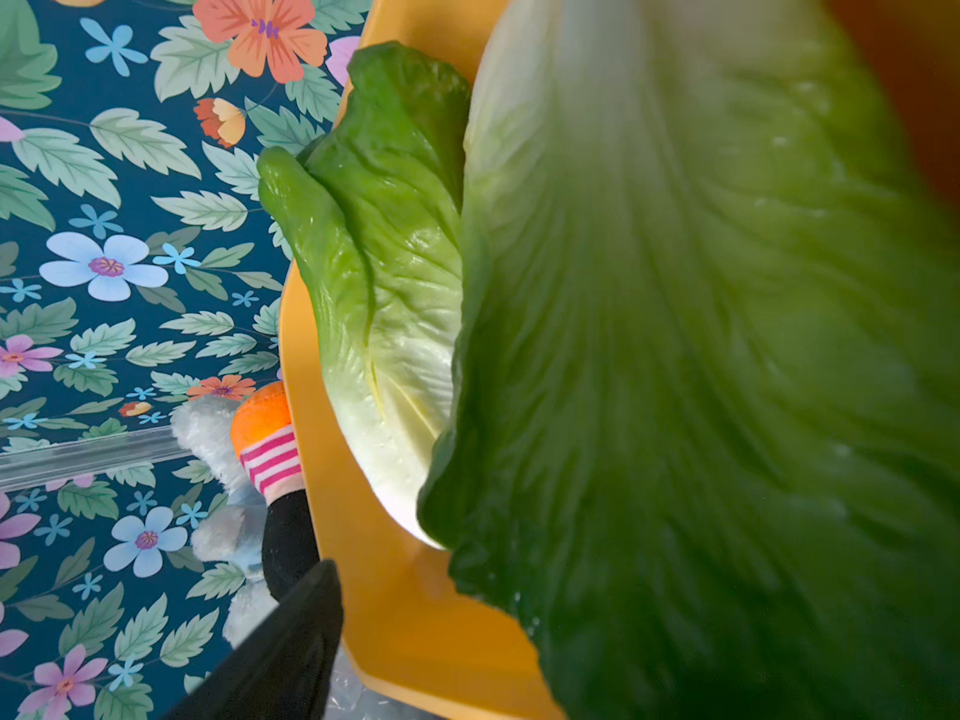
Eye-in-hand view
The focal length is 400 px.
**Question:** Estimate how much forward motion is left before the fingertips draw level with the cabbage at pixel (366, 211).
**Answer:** 0.085 m

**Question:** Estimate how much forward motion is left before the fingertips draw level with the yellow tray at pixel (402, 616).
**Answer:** 0.097 m

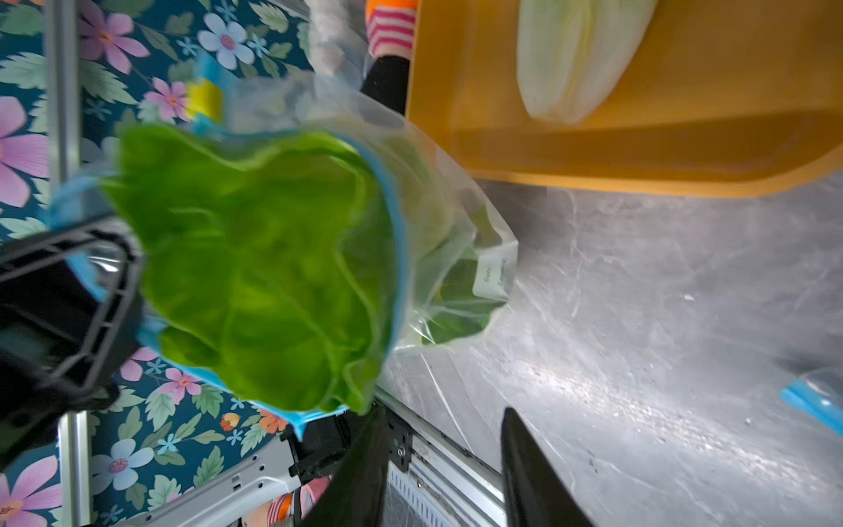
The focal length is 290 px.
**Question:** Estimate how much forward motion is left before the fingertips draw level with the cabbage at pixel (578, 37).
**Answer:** 0.184 m

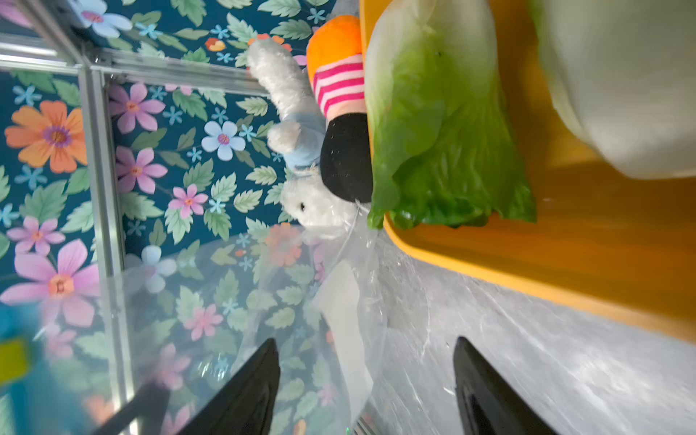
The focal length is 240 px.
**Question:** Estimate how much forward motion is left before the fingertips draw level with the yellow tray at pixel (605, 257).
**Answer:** 0.037 m

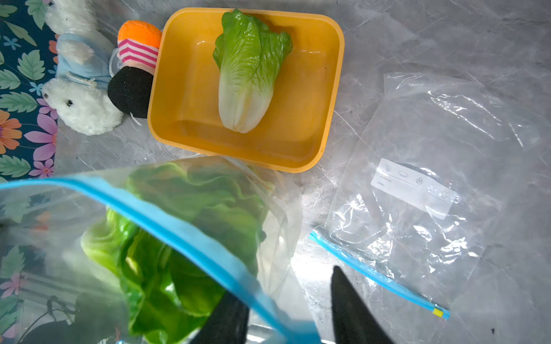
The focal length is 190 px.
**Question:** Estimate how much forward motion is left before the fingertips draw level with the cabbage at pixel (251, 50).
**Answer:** 0.285 m

